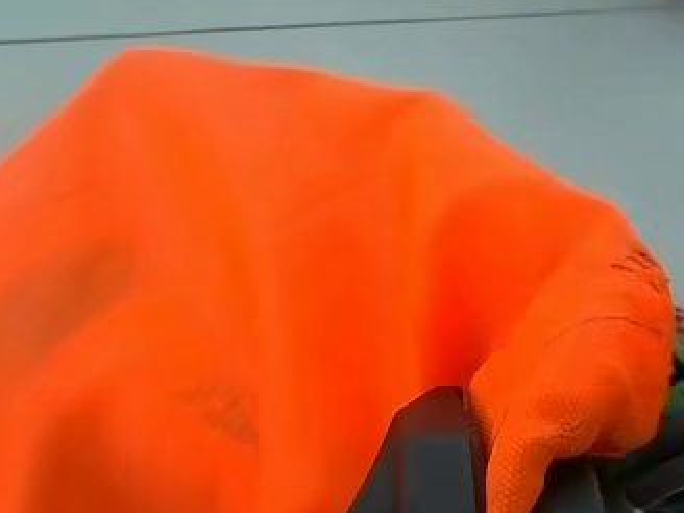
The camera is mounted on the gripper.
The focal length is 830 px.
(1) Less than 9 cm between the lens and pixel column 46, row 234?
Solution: no
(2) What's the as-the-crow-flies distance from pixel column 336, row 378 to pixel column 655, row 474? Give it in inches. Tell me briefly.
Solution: Going straight from pixel column 336, row 378 to pixel column 655, row 474 covers 2.5 in.
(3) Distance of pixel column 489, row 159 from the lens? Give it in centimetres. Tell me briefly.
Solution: The z-distance from the camera to pixel column 489, row 159 is 12.4 cm.
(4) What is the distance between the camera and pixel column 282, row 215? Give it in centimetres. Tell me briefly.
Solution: Looking through the camera, pixel column 282, row 215 is about 14.1 cm away.
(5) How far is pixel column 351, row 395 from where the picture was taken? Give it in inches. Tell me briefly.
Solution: The camera is separated from pixel column 351, row 395 by 4.3 in.
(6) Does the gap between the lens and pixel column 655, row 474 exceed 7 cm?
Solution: yes
